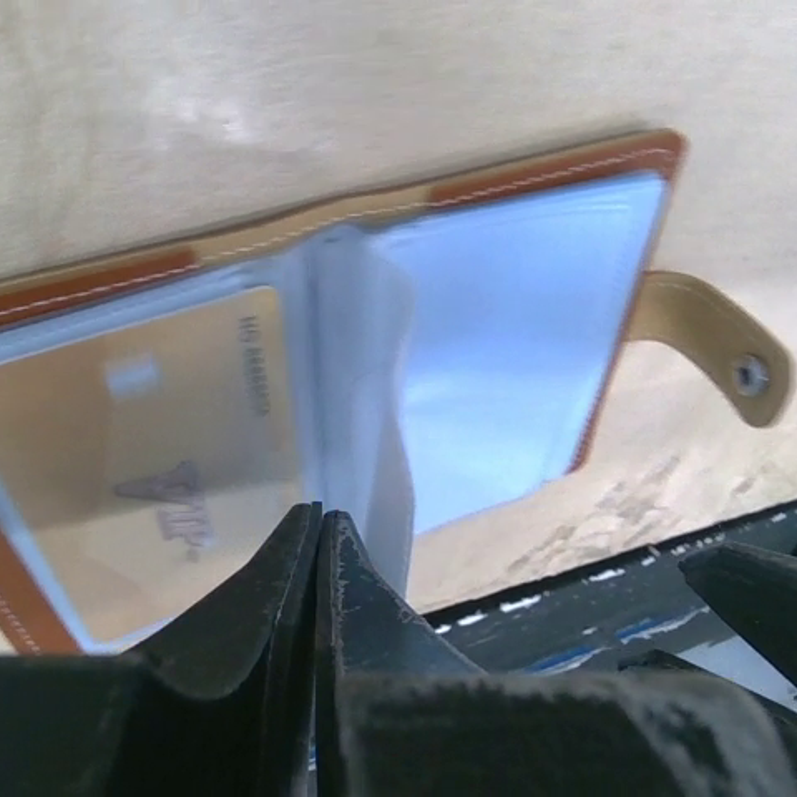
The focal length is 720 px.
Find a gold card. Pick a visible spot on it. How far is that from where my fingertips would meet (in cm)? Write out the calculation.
Where the fingertips would meet: pixel (321, 522), depth: about 14.8 cm
Gold card: pixel (130, 424), depth: about 13.1 cm
Ahead = object depth - fingertip depth = 13.1 - 14.8 = -1.7 cm
Right of the fingertips: about -3.4 cm
Down from the fingertips: about -2.1 cm
Distance = sqrt(ahead^2 + right^2 + down^2) = sqrt((-1.7)^2 + (-3.4)^2 + (-2.1)^2) = 4.3 cm
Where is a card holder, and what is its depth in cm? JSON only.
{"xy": [351, 352], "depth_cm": 14.5}
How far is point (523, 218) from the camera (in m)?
0.138
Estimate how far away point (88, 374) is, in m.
0.120
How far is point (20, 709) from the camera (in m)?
0.031
